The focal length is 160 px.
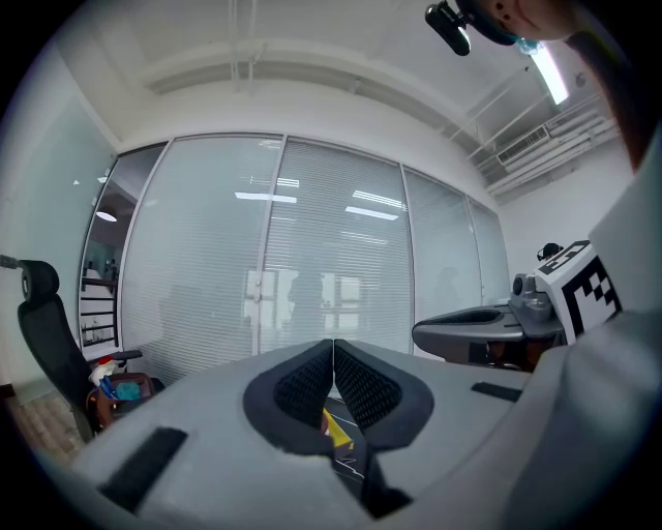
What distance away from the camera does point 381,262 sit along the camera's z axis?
107.8 centimetres

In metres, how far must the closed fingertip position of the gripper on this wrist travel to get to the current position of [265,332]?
0.871

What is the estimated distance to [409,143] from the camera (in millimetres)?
1444

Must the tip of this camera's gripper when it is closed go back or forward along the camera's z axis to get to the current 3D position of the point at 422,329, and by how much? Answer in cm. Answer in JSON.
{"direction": "forward", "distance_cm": 2.2}

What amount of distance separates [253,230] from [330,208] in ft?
1.729

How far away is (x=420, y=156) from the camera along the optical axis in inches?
56.86

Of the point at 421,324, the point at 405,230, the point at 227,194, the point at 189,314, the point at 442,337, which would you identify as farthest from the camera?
the point at 405,230

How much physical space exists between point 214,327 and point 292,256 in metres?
0.628

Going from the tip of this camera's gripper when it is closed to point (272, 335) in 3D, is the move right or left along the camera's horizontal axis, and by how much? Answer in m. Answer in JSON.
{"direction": "left", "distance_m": 0.346}

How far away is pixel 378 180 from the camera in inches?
47.76

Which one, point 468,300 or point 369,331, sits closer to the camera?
point 369,331

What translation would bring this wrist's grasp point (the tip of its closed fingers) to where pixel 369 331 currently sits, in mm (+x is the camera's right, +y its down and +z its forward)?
(247, 398, 861)

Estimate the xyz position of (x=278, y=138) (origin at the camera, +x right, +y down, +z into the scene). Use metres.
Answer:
(-0.436, -1.044, 1.050)

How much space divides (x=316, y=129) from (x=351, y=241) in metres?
1.102

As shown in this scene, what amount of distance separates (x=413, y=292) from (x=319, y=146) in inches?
55.75

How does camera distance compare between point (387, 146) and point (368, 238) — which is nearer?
point (368, 238)

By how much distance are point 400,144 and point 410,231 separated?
3.565 ft

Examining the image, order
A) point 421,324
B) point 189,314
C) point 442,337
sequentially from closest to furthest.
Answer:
point 442,337 < point 421,324 < point 189,314

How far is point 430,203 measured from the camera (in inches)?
52.48

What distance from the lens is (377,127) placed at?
1.355m

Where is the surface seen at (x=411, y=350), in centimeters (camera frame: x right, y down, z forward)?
(60.8, 66.1, 102.4)

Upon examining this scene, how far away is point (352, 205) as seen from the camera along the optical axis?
1.097m

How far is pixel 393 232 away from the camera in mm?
1152

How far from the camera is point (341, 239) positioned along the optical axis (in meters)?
1.030

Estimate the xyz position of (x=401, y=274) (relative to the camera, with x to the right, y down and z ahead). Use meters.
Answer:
(0.527, 0.082, 1.106)

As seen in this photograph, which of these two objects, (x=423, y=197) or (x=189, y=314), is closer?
(x=189, y=314)

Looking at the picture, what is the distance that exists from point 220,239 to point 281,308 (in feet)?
1.844
